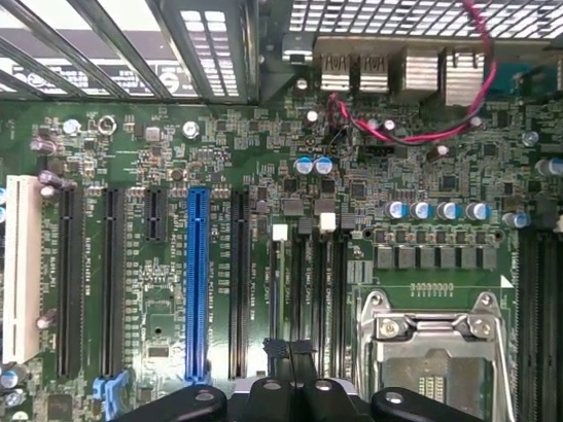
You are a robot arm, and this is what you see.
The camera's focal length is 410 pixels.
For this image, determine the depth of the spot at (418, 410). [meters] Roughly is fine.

The depth is 0.09m.

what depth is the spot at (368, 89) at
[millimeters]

189mm from the camera.

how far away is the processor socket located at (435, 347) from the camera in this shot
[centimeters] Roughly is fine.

Depth: 20cm.

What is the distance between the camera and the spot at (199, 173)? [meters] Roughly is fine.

The spot at (199, 173) sits about 0.20m away.

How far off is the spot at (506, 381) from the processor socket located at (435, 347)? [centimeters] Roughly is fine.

It's about 4cm.

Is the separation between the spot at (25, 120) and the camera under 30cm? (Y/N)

Y

